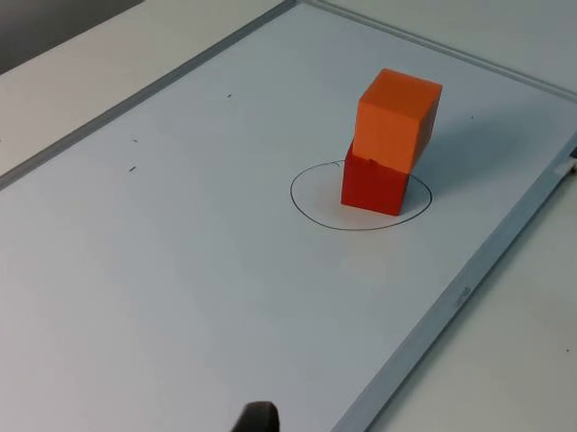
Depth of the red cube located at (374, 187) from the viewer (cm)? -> 51.7 cm
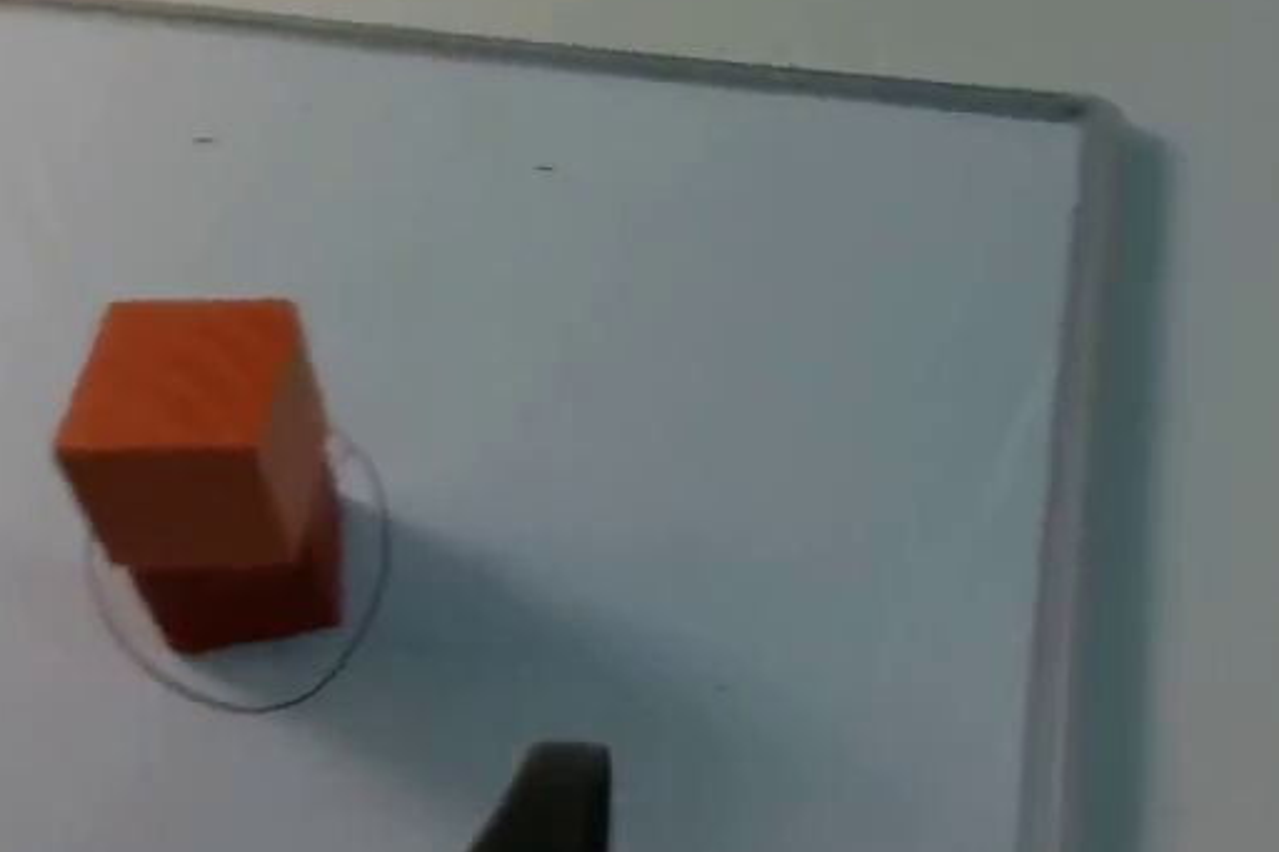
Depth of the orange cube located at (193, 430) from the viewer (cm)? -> 36.8 cm
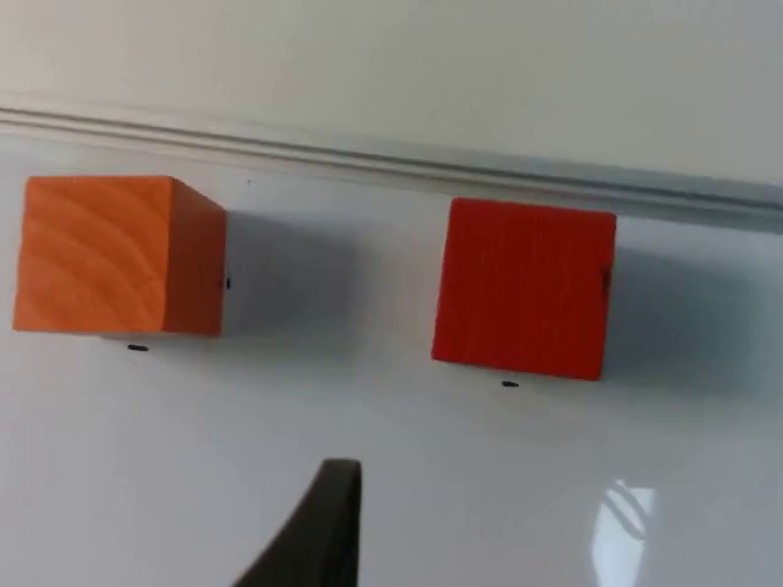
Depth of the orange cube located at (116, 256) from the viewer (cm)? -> 21.9 cm
